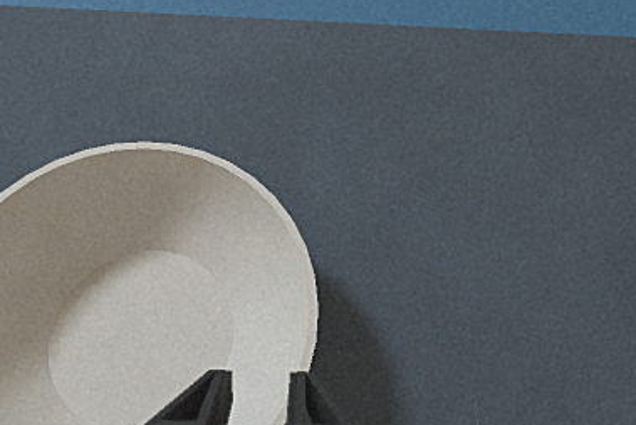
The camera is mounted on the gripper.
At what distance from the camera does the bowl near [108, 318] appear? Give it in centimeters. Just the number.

21.7

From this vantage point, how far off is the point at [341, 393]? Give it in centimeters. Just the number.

20.9

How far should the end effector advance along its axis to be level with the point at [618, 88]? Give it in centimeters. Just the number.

18.0

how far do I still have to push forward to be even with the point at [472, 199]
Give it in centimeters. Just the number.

13.4

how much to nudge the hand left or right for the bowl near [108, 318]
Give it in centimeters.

left: 6.6

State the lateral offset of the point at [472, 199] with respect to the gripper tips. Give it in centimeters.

right: 8.0

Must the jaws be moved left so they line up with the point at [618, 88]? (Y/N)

N.

